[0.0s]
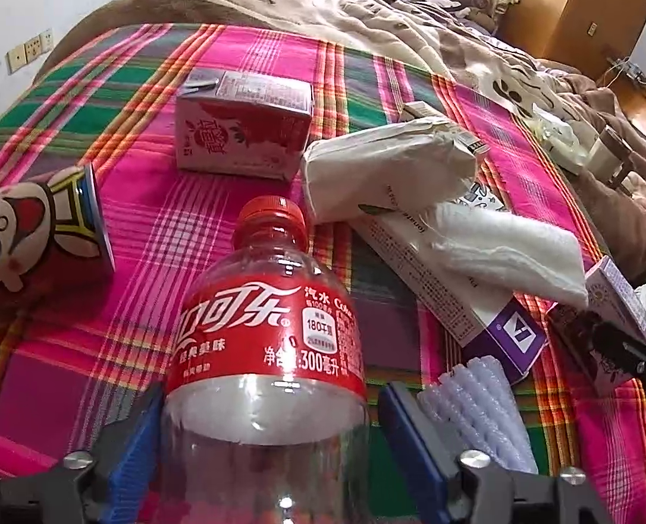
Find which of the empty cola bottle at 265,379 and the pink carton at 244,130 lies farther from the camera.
The pink carton
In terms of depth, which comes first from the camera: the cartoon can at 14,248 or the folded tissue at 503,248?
The cartoon can
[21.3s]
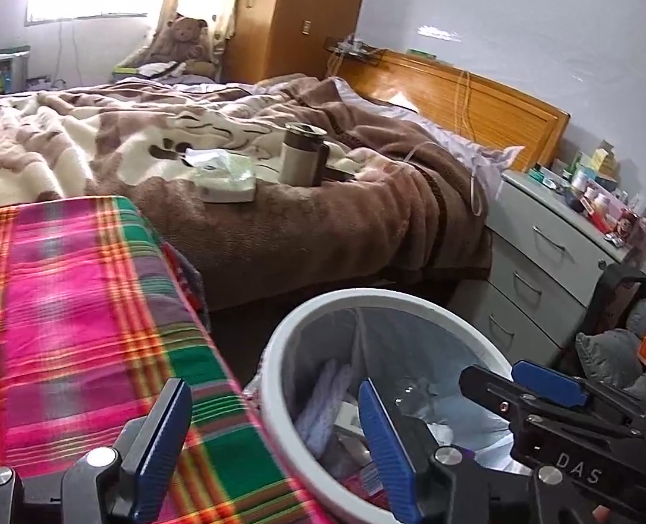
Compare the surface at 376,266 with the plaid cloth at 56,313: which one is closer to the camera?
The plaid cloth at 56,313
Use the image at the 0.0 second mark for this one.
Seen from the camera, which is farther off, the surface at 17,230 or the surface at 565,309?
The surface at 565,309
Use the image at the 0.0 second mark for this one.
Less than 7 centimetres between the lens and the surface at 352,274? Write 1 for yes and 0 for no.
0
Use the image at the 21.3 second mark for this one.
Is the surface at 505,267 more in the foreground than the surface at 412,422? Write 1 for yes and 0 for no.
0
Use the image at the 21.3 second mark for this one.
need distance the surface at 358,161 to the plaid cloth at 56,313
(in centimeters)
Around 82.0 centimetres
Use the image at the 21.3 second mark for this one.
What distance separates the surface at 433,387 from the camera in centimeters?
Around 36.5 centimetres
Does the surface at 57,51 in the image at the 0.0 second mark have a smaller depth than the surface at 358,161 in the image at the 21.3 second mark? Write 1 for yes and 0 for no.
1
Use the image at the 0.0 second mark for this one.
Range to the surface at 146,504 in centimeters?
Around 9.3 centimetres
